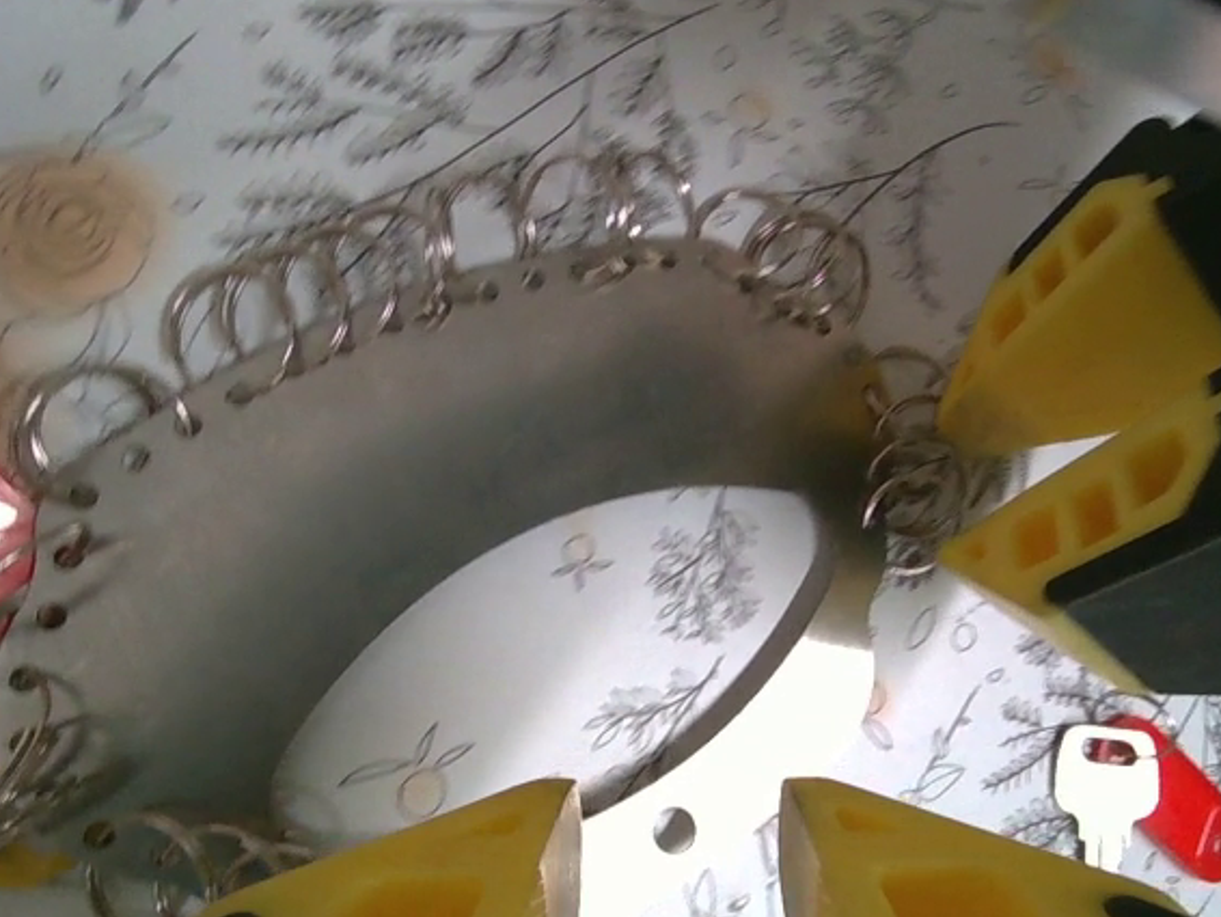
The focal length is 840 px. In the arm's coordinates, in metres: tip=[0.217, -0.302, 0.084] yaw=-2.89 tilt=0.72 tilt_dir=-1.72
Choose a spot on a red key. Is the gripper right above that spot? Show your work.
Red key: at (1198, 829)
Spot straight below the gripper: (563, 763)
Error right in the image ~ 0.153 m
Error up in the image ~ -0.023 m
Image right, in the arm's axes = (cos(yaw), sin(yaw)) = (cos(-2.89), sin(-2.89)) = (-0.969, -0.249)
Image up, in the arm's axes = (-sin(yaw), cos(yaw)) = (0.249, -0.969)
Move = error right * image right + error up * image up = 0.153 * (-0.969, -0.249) + (-0.023) * (0.249, -0.969) = (-0.154, -0.016) m
Target = tip + move = (0.217, -0.302) + (-0.154, -0.016) = (0.063, -0.318) m
Distance to move = sqrt((-0.154)**2 + (-0.016)**2) = 0.155 m
Lined up (within 0.02 m)? 0.155 >= 0.02, so no
